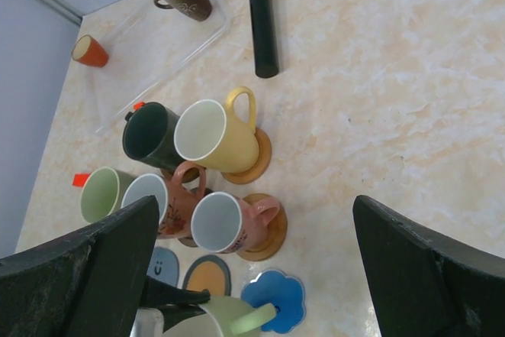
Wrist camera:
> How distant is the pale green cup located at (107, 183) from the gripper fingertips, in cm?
Something like 44.2cm.
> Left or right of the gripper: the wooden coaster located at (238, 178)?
Should be left.
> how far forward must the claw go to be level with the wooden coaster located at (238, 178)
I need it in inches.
Looks like 8.1in.
